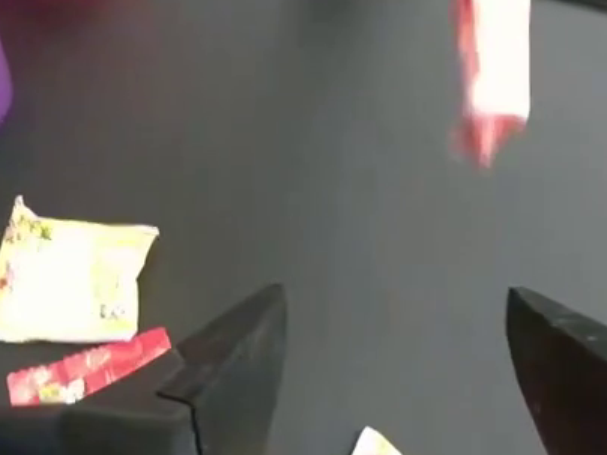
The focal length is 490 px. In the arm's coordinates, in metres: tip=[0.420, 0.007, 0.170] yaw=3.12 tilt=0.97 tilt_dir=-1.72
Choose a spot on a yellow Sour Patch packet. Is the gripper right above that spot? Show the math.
Yellow Sour Patch packet: at (69, 260)
Going straight down, the gripper lands at: (313, 446)
Offset right in the image ≈ -0.136 m
Offset up in the image ≈ 0.080 m
Image right, in the arm's axes = (cos(yaw), sin(yaw)) = (cos(3.12), sin(3.12)) = (-1.000, 0.022)
Image up, in the arm's axes = (-sin(yaw), cos(yaw)) = (-0.022, -1.000)
Move = offset right * image right + offset up * image up = -0.136 * (-1.000, 0.022) + 0.080 * (-0.022, -1.000) = (0.134, -0.083) m
Goal = tip + move = (0.420, 0.007) + (0.134, -0.083) = (0.554, -0.076) m
Distance to move = sqrt(0.134^2 + (-0.083)^2) = 0.158 m
Lined up (within 0.02 m)? 0.158 >= 0.02, so no
